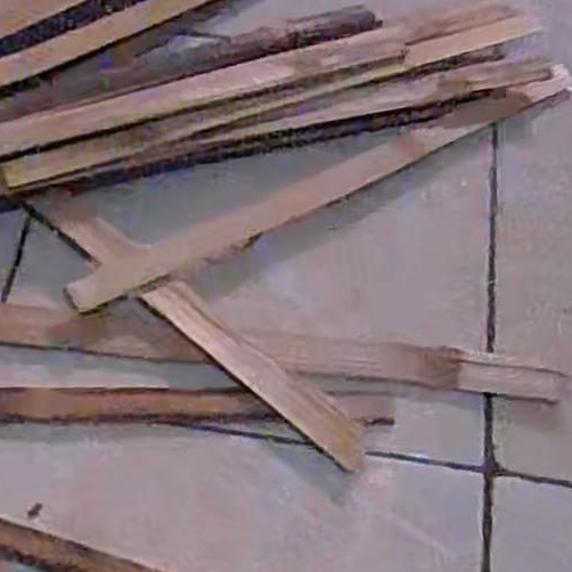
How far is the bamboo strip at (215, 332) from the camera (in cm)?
56.1
